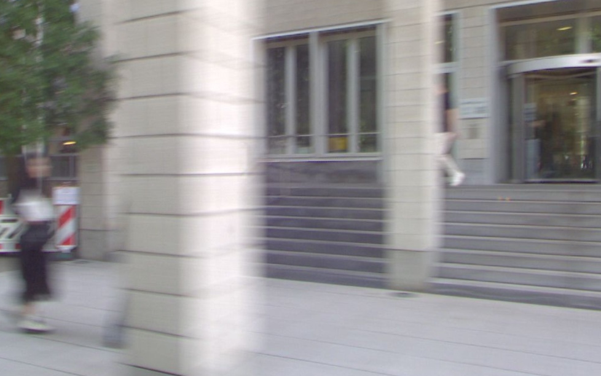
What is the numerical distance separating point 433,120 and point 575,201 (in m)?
2.76

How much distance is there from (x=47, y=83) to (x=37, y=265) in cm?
507

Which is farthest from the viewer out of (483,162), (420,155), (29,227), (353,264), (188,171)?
(483,162)

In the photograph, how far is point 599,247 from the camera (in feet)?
26.8

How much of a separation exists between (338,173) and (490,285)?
6.60 meters

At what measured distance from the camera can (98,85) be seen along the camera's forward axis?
373 inches

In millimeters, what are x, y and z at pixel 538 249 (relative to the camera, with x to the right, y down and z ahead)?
(3043, 756, 8418)

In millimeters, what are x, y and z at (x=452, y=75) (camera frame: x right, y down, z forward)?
(3186, -2315, 13461)

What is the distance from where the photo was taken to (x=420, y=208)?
26.4 ft

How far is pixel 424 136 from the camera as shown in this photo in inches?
314

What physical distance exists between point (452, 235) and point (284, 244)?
8.01 ft

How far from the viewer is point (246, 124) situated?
3.47 m

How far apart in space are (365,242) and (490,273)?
6.28ft

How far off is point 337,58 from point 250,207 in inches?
670

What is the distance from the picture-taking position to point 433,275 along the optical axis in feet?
26.9

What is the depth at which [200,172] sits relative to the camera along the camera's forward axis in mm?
3051

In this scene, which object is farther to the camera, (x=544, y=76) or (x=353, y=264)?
(x=544, y=76)

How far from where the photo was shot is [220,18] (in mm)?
3192

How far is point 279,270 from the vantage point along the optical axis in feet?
28.8

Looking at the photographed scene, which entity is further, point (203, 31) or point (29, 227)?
point (29, 227)

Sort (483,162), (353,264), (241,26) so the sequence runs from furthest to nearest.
(483,162) > (353,264) > (241,26)

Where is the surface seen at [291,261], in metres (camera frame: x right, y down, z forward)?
(-0.16, 1.05, 9.10)

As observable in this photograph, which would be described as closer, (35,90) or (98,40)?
(35,90)
